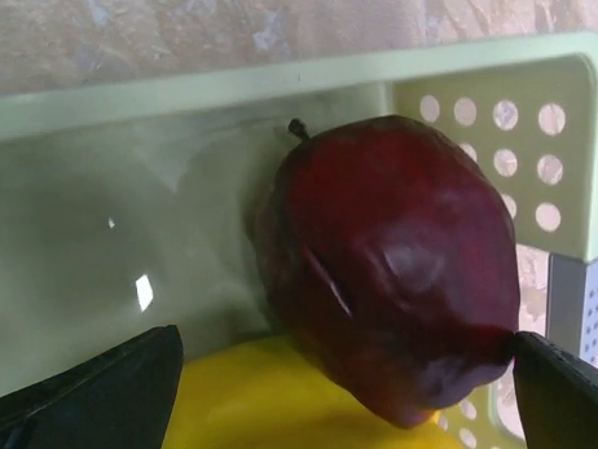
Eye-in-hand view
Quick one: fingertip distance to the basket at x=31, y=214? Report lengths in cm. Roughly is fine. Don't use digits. nine centimetres
